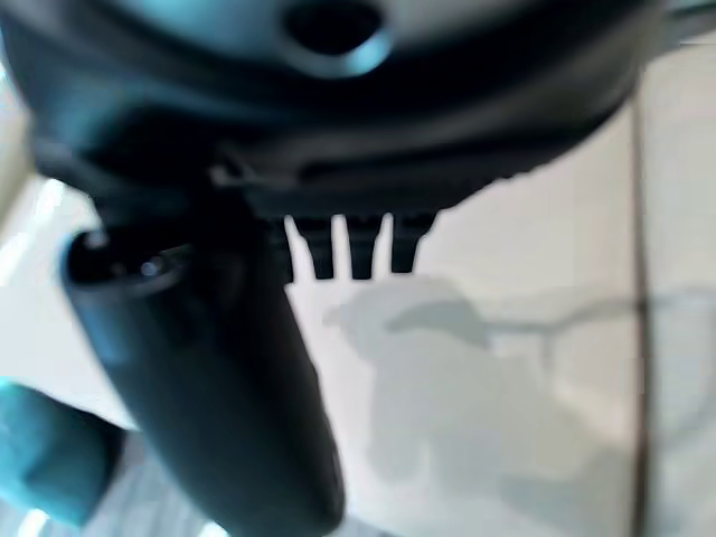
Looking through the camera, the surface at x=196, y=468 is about 7.8 cm away.
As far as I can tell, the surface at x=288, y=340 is 8.0 cm from the camera.
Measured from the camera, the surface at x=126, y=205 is 6.0 cm away.
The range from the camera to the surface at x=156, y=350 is 6.2 cm.
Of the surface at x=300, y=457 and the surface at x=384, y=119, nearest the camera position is the surface at x=384, y=119.
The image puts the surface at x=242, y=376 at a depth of 7.1 cm.
